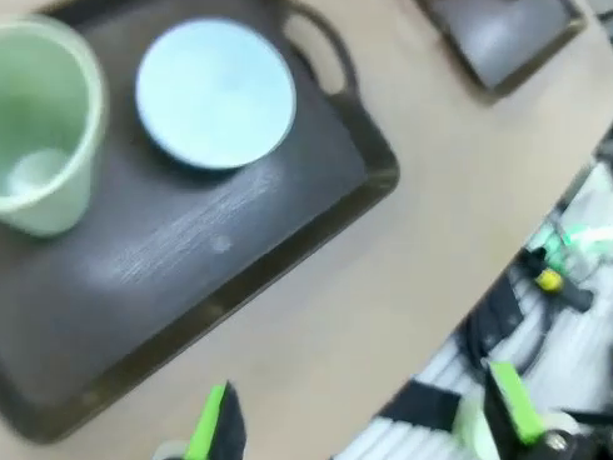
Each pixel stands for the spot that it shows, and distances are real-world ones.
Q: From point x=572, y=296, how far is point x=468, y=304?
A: 377 millimetres
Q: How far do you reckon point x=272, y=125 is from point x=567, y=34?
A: 577 millimetres
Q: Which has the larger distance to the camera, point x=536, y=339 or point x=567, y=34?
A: point x=536, y=339
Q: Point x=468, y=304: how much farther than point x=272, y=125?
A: 131 millimetres
